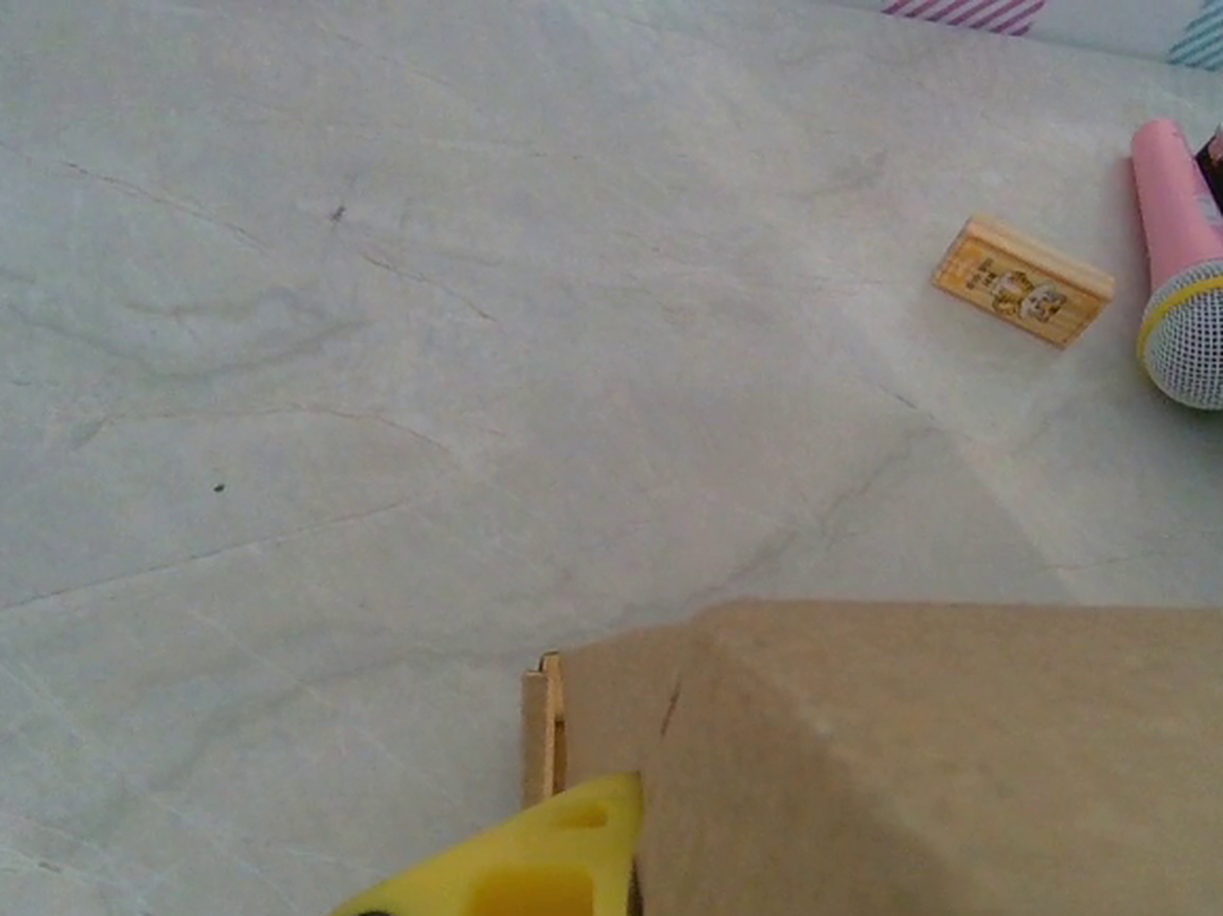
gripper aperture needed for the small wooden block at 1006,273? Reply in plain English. Width-wise, the small wooden block at 1006,273 comes in at 3.0 cm.
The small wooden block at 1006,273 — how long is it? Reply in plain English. The estimate for the length of the small wooden block at 1006,273 is 6.0 cm.
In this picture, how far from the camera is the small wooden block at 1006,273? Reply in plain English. The depth of the small wooden block at 1006,273 is 31.5 cm.
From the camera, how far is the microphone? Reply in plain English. The distance from the camera to the microphone is 29.0 cm.
